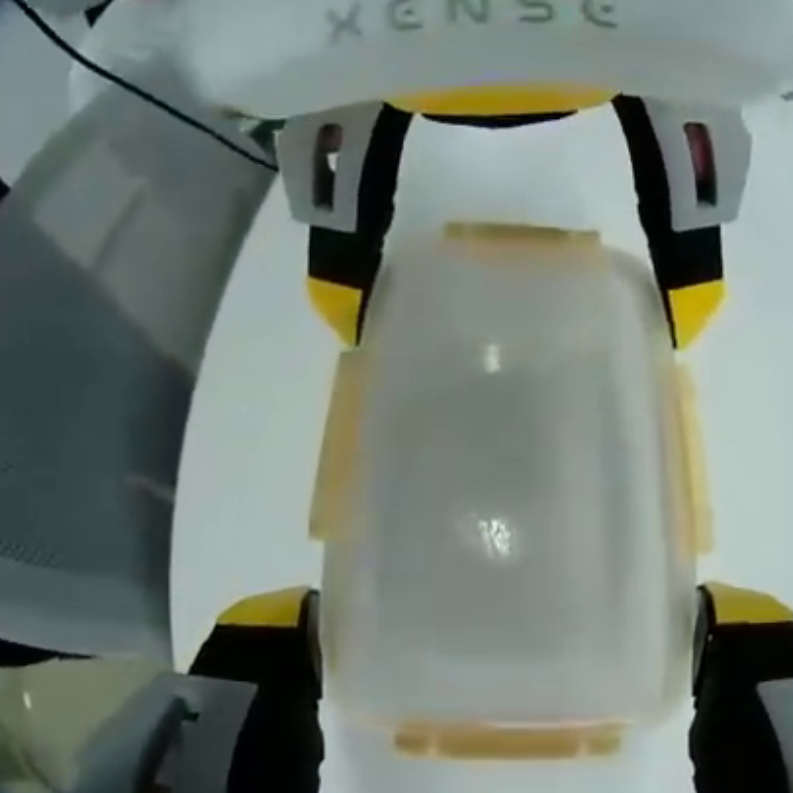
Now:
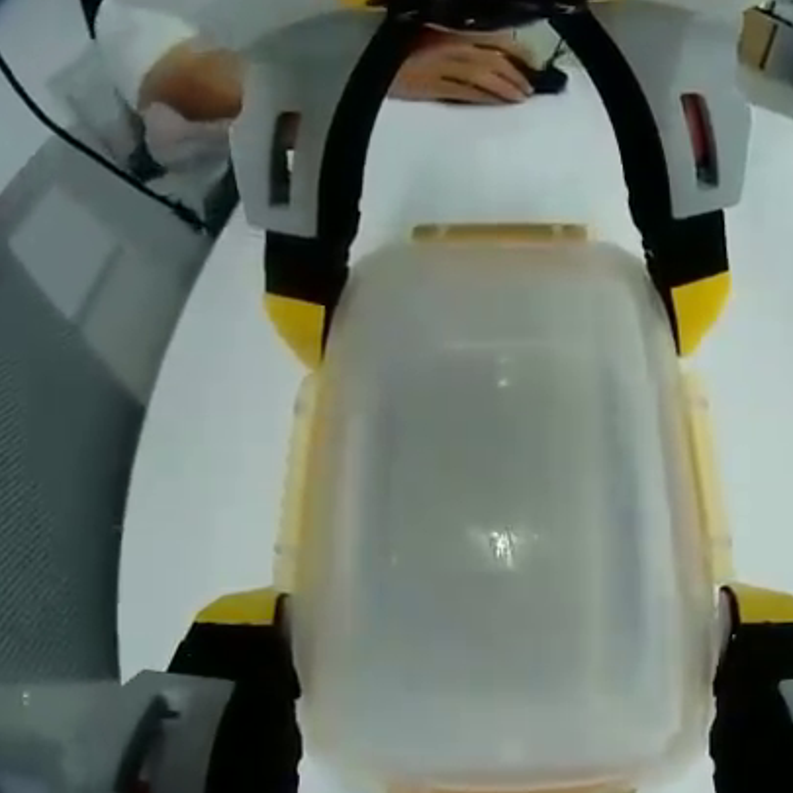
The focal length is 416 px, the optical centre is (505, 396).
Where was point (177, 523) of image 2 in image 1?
[275, 318]
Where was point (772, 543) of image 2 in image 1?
[747, 317]
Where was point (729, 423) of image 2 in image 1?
hidden
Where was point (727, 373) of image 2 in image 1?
hidden
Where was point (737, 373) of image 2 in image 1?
hidden
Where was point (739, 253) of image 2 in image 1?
hidden
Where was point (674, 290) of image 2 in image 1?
on the gripper
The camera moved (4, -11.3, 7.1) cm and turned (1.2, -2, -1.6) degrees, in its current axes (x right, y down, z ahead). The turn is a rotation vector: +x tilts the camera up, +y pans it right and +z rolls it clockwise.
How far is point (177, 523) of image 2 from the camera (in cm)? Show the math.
Same point in image 1: (275, 318)
Lens distortion: too large to triangulate
Depth: about 15.8 cm
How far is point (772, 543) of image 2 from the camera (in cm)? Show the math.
Same point in image 1: (747, 317)
Lens distortion: too large to triangulate
Depth: about 16.2 cm
